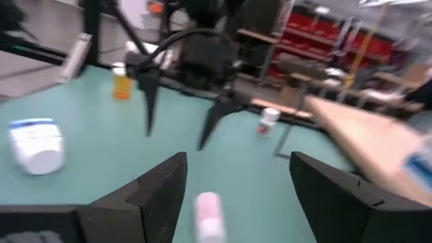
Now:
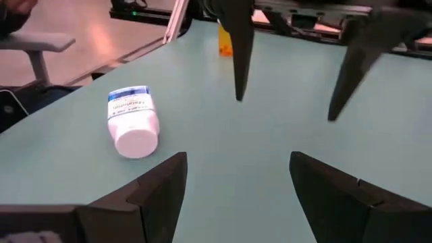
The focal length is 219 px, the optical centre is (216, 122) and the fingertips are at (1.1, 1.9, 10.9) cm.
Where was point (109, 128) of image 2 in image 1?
[13, 149]
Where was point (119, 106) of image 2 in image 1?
[26, 133]
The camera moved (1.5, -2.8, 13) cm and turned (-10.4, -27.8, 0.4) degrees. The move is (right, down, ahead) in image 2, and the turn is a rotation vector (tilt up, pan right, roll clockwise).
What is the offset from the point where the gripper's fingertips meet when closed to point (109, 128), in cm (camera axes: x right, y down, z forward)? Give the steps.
In image 1: (13, 149)
Lens distortion: small
Corrected for the turn = (13, 149) rotated by (10.4, 27.8, -0.4) degrees = (158, 107)
Parallax in x = 158 - 109 = 49 px
Pixels from centre = 158 - 216 = -58 px
Depth = (focal length * move right - pixels from centre * move ahead) / parallax = (219 * 1.5 - (-58) * 13) / 49 = (328.5 - (-754)) / 49 = 1082.5 / 49 = 22.1 cm
Right of the camera: about -10.9 cm
Down from the camera: about 0.6 cm
Offset = (right, down, depth) - fingertips = (-10.9, 0.6, 22.1) - (1.1, 1.9, 10.9) = (-12.0, -1.3, 11.2) cm
Between the fingers? no
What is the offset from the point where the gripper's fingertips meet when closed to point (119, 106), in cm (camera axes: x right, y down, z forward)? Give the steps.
In image 1: (26, 133)
Lens distortion: small
Corrected for the turn = (26, 133) rotated by (10.4, 27.8, -0.4) degrees = (164, 95)
Parallax in x = 164 - 119 = 45 px
Pixels from centre = 164 - 216 = -52 px
Depth = (focal length * move right - pixels from centre * move ahead) / parallax = (219 * 1.5 - (-52) * 13) / 45 = (328.5 - (-676)) / 45 = 1004.5 / 45 = 22.3 cm
Right of the camera = (x - centre x) * depth / focal length = (119 - 216) * 22.3 / 219 = -9.9 cm
Down from the camera = (y - centre y) * depth / focal length = (106 - 122) * 22.3 / 219 = -1.6 cm
Offset = (right, down, depth) - fingertips = (-9.9, -1.6, 22.3) - (1.1, 1.9, 10.9) = (-11.0, -3.5, 11.4) cm
Between the fingers? no
